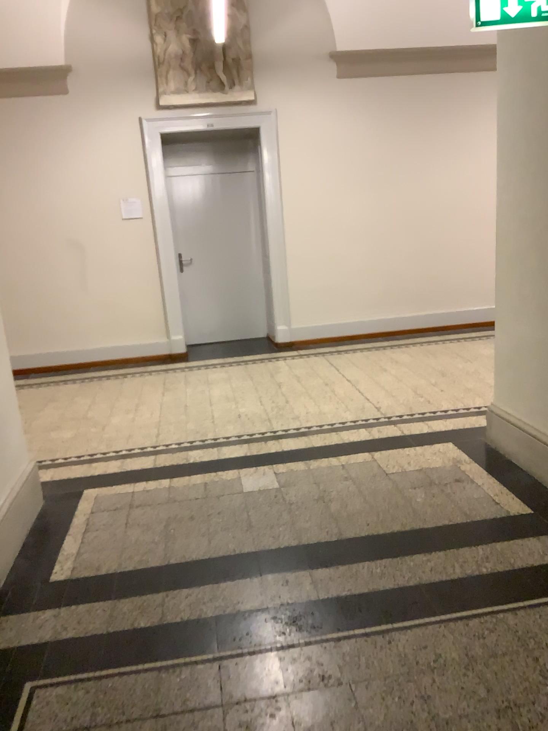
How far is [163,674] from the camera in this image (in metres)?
2.02

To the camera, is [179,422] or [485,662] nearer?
[485,662]

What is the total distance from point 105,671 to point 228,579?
24.6 inches

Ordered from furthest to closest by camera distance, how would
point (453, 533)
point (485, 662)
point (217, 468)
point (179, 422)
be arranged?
1. point (179, 422)
2. point (217, 468)
3. point (453, 533)
4. point (485, 662)

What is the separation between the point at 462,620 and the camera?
218 cm

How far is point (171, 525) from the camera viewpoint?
3.00 meters

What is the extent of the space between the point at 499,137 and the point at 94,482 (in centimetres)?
294

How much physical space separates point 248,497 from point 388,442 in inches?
42.3

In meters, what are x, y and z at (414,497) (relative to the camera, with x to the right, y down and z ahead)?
(0.72, 0.71, 3.11)

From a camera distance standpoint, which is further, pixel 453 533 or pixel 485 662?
pixel 453 533

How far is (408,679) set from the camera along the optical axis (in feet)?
6.32

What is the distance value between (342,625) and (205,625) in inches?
19.8

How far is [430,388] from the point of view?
488cm

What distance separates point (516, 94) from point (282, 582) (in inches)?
101

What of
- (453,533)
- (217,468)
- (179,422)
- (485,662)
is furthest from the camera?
(179,422)

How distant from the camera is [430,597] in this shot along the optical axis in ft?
7.58

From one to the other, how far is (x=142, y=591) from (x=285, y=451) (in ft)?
5.10

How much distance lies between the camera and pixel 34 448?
4199mm

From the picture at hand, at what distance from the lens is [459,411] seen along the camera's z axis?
430 cm

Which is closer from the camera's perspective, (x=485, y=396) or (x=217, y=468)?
(x=217, y=468)

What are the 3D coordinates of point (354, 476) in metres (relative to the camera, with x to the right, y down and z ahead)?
(0.45, 0.67, 3.40)

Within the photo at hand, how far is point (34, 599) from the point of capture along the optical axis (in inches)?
97.0

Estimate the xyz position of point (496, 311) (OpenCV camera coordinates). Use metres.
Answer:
(1.27, -0.26, 3.45)
